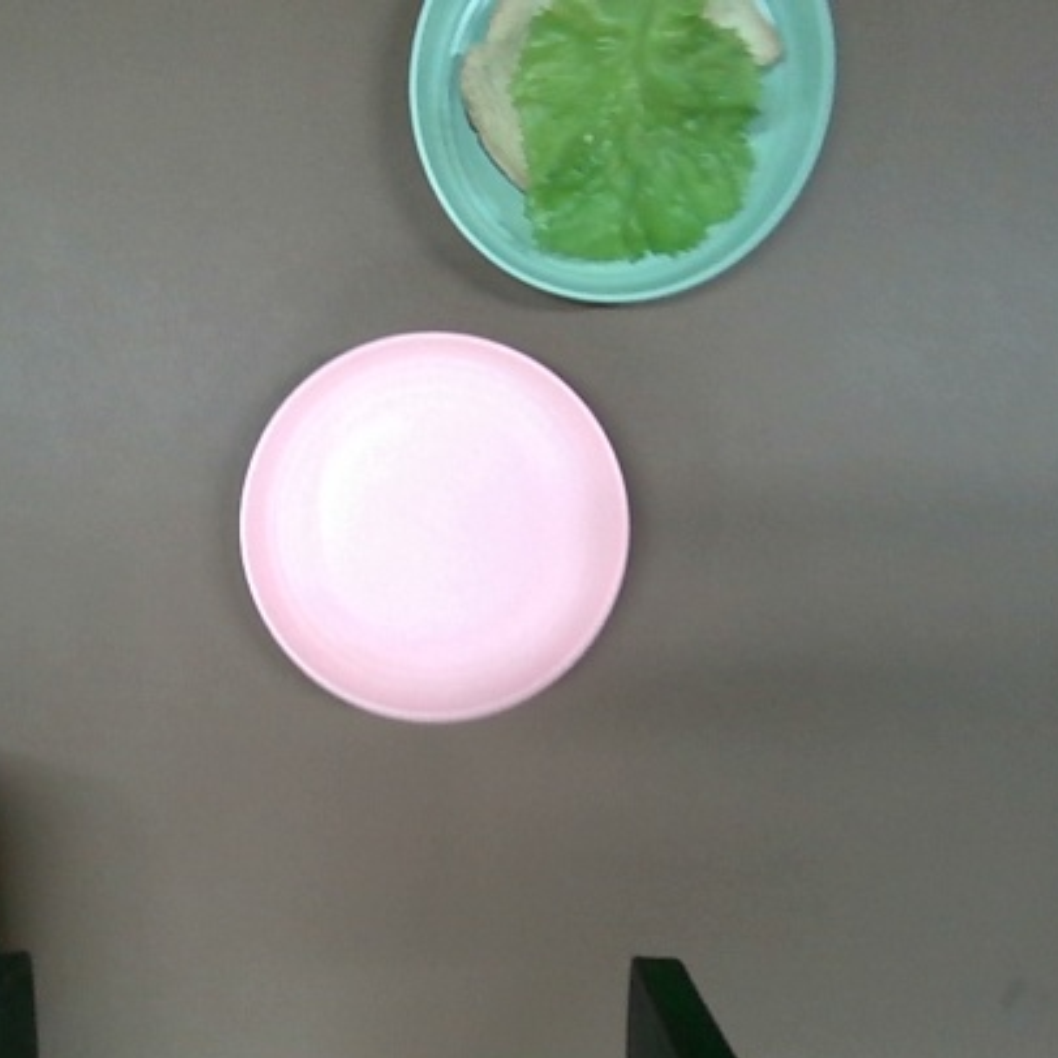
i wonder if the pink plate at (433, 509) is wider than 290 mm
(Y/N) N
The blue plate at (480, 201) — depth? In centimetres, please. Looks like 49.9 cm.
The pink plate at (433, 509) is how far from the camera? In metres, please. Looks like 0.537 m.
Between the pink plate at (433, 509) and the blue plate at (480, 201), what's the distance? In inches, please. I'd say 6.1 in.
